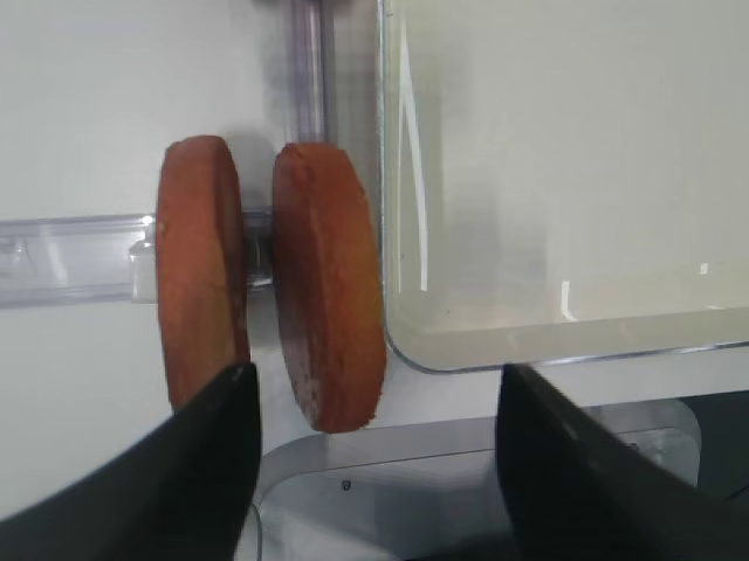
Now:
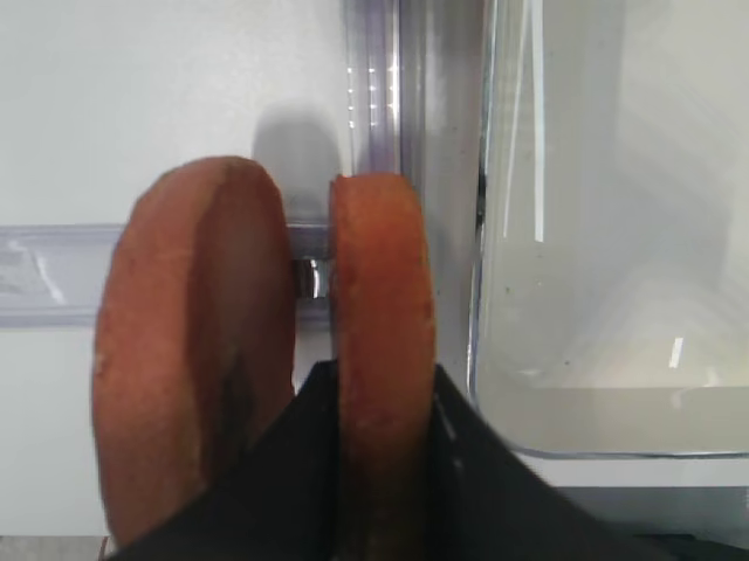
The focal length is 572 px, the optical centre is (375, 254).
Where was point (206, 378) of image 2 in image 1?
[224, 244]
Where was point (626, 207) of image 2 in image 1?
[475, 192]
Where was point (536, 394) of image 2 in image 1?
[427, 336]
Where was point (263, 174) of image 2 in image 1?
[230, 157]
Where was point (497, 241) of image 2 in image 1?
[392, 219]
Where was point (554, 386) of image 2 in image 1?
[439, 330]
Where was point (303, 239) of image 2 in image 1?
[249, 220]
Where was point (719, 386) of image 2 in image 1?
[551, 322]
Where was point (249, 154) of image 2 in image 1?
hidden
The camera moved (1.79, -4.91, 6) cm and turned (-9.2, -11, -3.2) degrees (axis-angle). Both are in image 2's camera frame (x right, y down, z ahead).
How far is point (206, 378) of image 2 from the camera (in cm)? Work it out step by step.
Match in image 1: (224, 244)
Lens distortion: small
Corrected for the turn = (224, 244) rotated by (9.2, 11, 3.2) degrees = (339, 147)
Parallax in y = 147 - 378 = -231 px
Pixels from centre = 147 - 254 = -107 px
Depth = (focal length * move down - pixels from centre * move ahead) / parallax = (572 * (-4.91) - (-107) * 6) / (-231) = (-2808.52 - (-642)) / (-231) = -2166.52 / (-231) = 9.4 cm
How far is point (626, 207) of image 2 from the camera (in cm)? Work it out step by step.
Match in image 1: (475, 192)
Lens distortion: small
Corrected for the turn = (475, 192) rotated by (9.2, 11, 3.2) degrees = (605, 100)
Parallax in y = 100 - 207 = -107 px
Pixels from centre = 100 - 254 = -154 px
Depth = (focal length * move down - pixels from centre * move ahead) / parallax = (572 * (-4.91) - (-154) * 6) / (-107) = (-2808.52 - (-924)) / (-107) = -1884.52 / (-107) = 17.6 cm
